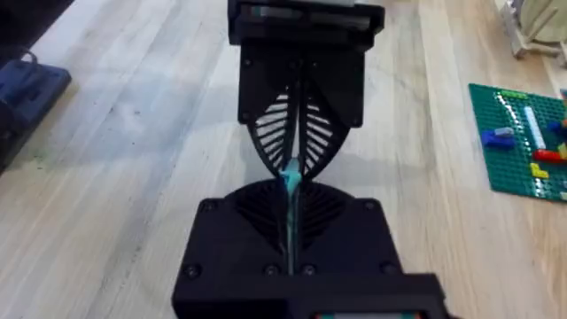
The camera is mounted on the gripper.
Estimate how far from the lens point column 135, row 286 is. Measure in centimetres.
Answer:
26.4 cm
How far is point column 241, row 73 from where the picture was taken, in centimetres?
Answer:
21.1 cm
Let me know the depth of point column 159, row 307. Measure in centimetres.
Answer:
25.8 cm
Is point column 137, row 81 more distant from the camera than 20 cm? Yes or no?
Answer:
yes
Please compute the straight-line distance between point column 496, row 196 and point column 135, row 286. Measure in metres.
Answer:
0.364 m
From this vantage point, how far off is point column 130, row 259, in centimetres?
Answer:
27.6 cm
